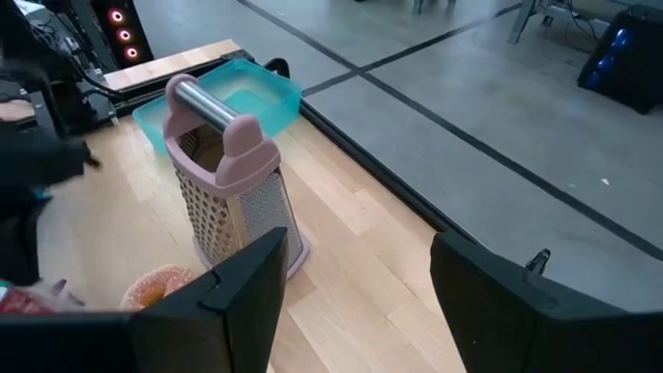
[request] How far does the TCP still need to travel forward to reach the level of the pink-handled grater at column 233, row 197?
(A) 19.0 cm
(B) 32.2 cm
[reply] A
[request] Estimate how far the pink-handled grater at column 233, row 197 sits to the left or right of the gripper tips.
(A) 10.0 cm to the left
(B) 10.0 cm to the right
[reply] A
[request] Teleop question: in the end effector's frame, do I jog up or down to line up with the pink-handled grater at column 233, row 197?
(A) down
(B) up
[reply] A
